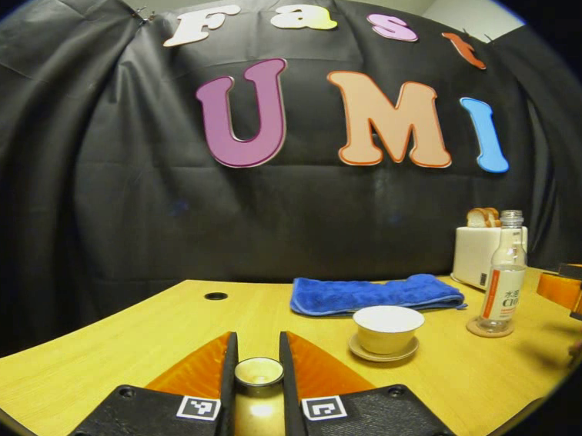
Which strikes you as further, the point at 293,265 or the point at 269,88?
the point at 293,265

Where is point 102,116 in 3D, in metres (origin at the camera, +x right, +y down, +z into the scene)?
(-0.517, -0.339, 0.486)

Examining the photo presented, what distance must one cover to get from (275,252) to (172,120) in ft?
1.75

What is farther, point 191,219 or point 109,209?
point 191,219

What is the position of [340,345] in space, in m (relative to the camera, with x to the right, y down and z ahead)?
(0.073, 0.194, 0.288)

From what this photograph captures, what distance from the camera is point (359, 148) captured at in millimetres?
579

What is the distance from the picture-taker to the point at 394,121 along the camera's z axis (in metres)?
0.57

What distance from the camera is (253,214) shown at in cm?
63.7

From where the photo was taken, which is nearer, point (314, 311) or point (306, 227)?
point (314, 311)

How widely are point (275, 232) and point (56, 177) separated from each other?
1.962 feet

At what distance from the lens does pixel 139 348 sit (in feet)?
0.74

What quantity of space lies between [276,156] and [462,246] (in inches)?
22.35

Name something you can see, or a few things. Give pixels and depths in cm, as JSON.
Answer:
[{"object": "table", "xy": [136, 345], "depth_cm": 23.2}]

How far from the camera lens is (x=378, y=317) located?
0.27 meters

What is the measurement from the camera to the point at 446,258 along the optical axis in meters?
0.60

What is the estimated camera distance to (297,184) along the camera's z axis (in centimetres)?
61.8

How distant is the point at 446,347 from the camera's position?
23.8 centimetres

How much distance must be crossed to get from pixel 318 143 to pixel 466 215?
487 mm
